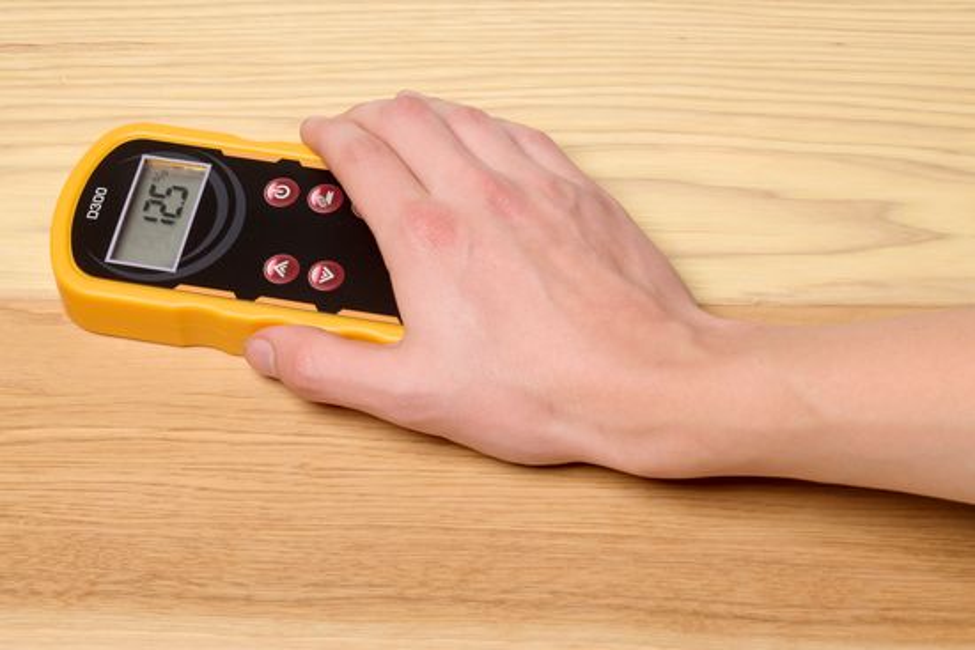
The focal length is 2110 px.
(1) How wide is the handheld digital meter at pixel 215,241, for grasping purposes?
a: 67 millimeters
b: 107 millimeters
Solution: a
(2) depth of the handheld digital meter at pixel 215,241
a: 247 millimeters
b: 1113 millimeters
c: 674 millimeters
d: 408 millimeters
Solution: c
